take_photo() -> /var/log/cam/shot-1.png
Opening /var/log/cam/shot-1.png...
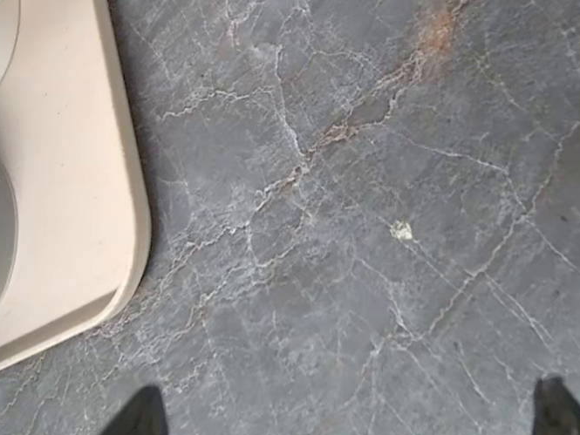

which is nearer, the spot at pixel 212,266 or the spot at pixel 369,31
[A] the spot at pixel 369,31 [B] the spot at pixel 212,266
[A] the spot at pixel 369,31
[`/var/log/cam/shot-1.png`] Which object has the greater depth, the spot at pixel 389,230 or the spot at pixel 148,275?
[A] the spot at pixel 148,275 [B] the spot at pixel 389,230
[A] the spot at pixel 148,275
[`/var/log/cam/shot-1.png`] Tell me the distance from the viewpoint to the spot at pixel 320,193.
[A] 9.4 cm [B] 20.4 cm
[B] 20.4 cm
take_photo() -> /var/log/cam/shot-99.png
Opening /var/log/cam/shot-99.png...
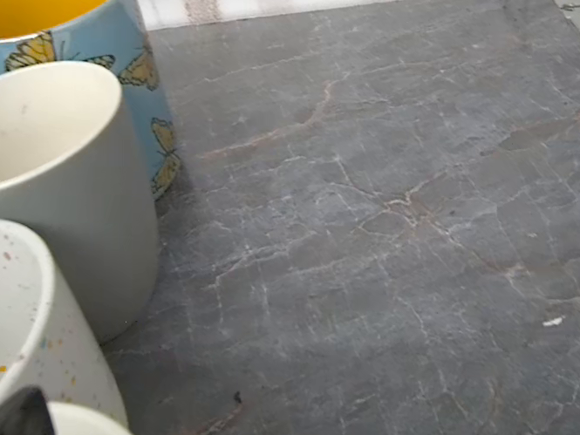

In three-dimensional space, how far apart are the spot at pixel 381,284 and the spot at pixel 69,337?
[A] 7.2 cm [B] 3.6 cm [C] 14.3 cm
[C] 14.3 cm
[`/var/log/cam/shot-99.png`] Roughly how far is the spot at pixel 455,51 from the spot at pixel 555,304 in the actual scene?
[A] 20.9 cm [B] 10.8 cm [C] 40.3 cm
[A] 20.9 cm
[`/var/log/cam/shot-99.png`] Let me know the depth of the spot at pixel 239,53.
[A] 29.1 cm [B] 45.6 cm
[B] 45.6 cm
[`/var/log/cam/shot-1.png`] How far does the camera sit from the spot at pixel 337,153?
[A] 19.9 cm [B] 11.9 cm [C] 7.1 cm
[A] 19.9 cm
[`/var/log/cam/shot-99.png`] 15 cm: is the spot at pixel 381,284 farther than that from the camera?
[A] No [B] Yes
[B] Yes
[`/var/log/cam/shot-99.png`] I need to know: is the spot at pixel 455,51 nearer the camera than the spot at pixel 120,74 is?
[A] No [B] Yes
[A] No
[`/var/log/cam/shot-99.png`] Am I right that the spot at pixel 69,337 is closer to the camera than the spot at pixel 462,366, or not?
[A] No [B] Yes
[B] Yes
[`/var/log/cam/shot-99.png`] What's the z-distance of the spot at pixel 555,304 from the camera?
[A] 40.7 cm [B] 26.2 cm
[B] 26.2 cm
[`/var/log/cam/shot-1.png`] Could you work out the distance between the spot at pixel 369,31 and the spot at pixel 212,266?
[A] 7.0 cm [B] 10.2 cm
[B] 10.2 cm
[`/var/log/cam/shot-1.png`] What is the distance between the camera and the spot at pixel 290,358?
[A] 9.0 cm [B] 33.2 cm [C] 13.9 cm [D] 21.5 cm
[D] 21.5 cm
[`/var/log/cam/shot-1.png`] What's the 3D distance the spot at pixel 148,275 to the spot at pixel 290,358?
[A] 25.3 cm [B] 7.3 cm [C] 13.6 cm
[B] 7.3 cm
